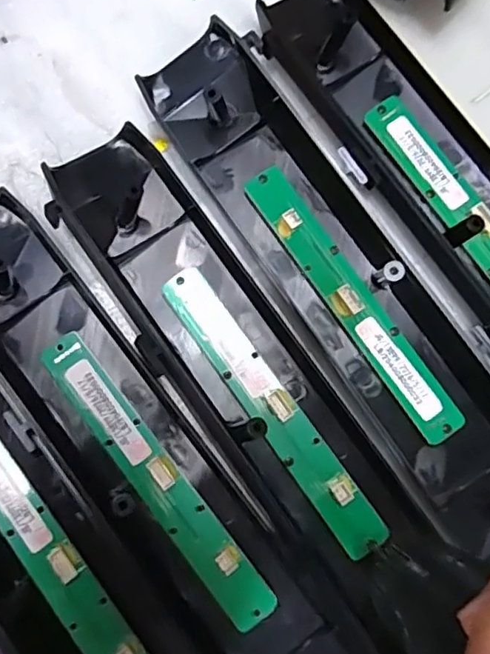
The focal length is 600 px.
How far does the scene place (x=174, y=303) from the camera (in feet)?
0.844

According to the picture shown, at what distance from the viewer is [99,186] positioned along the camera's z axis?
10.14 inches

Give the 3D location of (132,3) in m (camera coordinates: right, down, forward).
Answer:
(-0.056, -0.159, 0.279)

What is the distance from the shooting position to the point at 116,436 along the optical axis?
0.246m

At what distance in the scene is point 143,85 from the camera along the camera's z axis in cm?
26.8

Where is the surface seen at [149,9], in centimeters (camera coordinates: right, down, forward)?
(-4.8, -15.5, 27.9)

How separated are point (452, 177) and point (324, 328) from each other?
3.58 inches

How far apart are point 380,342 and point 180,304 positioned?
88mm

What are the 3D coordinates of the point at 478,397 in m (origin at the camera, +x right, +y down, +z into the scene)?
(0.098, 0.029, 0.267)

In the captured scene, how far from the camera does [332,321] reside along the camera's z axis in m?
0.268

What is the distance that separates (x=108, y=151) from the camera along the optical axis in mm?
261

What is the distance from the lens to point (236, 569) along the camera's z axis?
9.68 inches

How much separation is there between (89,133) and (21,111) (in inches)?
1.37

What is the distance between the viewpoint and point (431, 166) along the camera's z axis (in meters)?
0.276

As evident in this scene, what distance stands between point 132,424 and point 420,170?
17.2cm

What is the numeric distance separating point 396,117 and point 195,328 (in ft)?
0.442

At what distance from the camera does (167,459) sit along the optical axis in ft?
0.810
